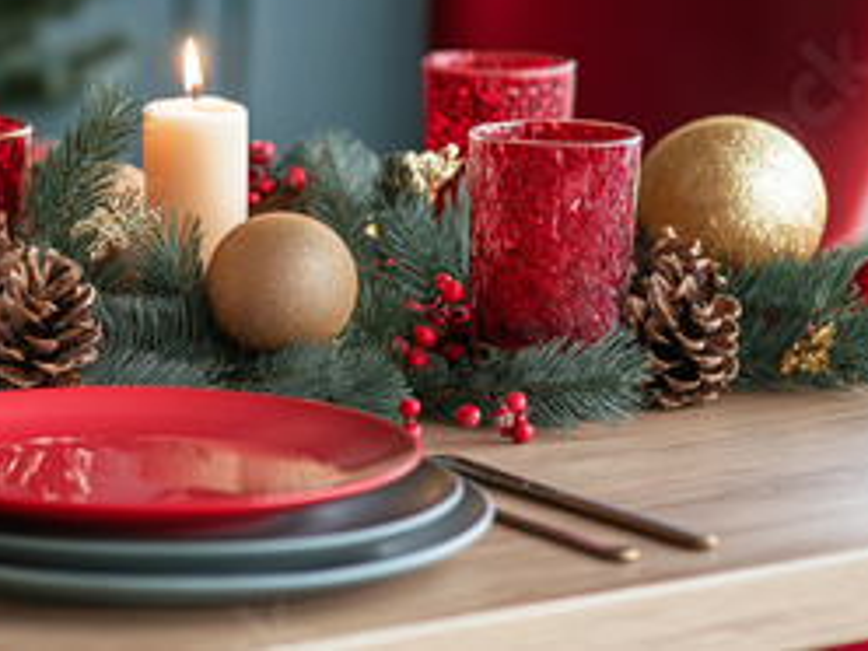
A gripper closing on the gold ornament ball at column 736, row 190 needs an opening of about 0.09 meters.
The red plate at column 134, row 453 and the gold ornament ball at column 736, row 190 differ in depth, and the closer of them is the red plate.
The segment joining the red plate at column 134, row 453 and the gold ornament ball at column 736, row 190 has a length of 0.42 meters.
